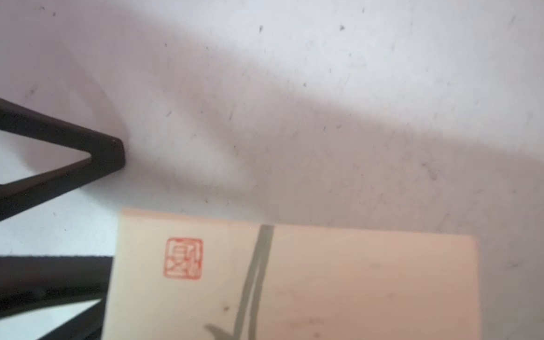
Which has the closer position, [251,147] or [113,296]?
[113,296]

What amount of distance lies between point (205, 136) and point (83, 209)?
82 mm

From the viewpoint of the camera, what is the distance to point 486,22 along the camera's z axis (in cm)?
11.6

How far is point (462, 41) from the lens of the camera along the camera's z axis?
118 millimetres

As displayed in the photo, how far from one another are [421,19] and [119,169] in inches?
5.89

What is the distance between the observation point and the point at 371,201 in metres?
0.125

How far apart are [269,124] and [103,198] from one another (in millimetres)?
97

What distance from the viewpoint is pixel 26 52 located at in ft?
0.620

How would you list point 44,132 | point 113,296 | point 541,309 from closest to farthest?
point 113,296
point 541,309
point 44,132

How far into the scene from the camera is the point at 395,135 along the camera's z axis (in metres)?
0.123

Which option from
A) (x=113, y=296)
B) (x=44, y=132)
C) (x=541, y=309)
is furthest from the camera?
(x=44, y=132)

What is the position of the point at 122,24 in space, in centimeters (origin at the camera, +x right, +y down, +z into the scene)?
(-7.5, -6.7, 16.7)

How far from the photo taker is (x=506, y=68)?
0.113 meters

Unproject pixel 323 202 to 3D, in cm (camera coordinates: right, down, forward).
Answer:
(2.2, 1.3, 13.1)

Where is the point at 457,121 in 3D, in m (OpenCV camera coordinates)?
(0.069, -0.016, 0.117)

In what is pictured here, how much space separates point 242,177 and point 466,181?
0.296 feet

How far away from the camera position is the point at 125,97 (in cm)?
16.5

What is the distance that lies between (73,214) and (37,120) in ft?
0.179

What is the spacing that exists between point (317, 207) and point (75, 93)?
0.466ft

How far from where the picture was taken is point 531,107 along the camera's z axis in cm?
11.0

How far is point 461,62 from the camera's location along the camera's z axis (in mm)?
117

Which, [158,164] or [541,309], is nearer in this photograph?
[541,309]

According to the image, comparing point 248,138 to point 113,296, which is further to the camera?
point 248,138
